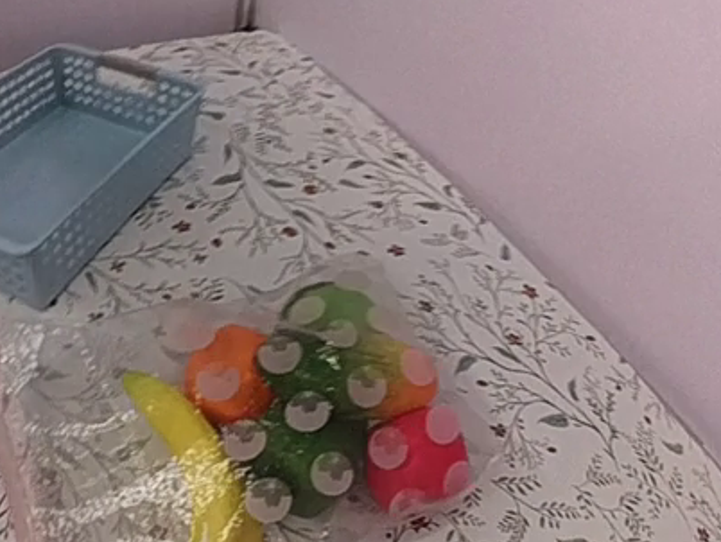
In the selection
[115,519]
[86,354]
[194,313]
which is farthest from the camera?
[194,313]

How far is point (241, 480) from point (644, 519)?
343 millimetres

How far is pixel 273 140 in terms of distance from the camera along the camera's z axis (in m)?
0.70

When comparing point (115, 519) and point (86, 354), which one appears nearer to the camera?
point (115, 519)

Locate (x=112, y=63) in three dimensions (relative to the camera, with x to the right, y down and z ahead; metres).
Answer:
(-0.265, -0.226, 0.597)

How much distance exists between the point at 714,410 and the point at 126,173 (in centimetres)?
59.5

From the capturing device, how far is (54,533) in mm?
336

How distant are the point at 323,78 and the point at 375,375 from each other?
584mm

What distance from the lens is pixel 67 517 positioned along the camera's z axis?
0.35 meters

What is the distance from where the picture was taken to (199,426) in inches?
13.97

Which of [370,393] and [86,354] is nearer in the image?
[370,393]

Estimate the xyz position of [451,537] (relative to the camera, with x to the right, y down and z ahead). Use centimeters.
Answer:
(6.8, 19.0, 40.9)

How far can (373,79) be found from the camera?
784mm

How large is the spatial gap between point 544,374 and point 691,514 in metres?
0.19

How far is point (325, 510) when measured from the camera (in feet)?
1.22

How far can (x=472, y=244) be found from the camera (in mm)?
646

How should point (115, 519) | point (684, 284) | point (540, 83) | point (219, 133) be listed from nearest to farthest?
point (115, 519) < point (684, 284) < point (540, 83) < point (219, 133)

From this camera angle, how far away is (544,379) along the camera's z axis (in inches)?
21.06

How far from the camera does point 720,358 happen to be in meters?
0.51

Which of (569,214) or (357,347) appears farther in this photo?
(569,214)

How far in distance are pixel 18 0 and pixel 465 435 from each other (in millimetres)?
781

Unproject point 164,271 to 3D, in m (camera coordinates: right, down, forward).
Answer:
(-0.172, 0.001, 0.518)

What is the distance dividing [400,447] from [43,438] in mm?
249
